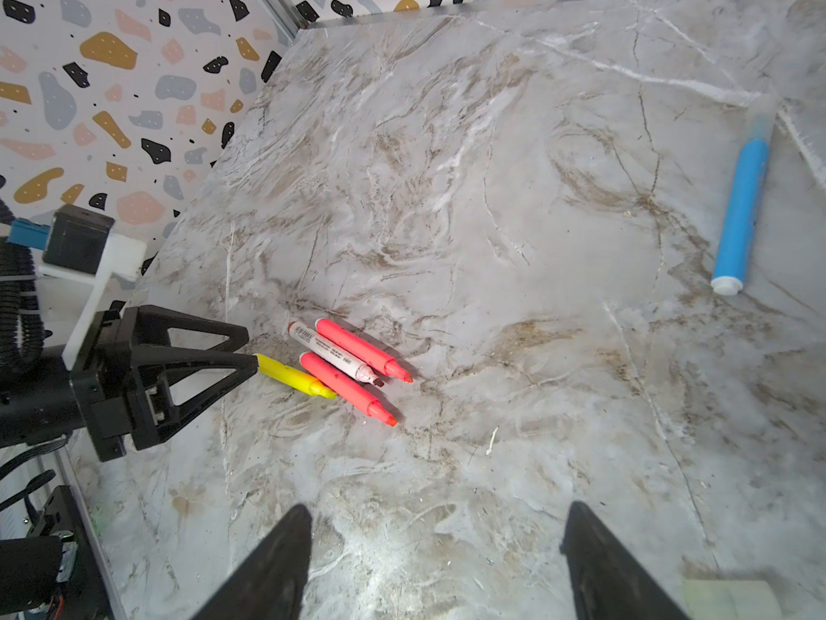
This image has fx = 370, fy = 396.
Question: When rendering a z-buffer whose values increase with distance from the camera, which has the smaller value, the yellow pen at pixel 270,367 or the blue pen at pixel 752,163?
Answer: the blue pen

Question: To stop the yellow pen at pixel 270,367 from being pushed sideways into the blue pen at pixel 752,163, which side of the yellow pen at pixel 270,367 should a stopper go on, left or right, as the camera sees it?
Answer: right

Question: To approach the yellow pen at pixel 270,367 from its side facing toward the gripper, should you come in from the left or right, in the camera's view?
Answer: right

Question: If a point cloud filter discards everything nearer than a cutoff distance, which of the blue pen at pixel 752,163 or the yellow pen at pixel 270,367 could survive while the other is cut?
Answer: the yellow pen

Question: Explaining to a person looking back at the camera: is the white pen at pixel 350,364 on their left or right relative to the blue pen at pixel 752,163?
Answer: right

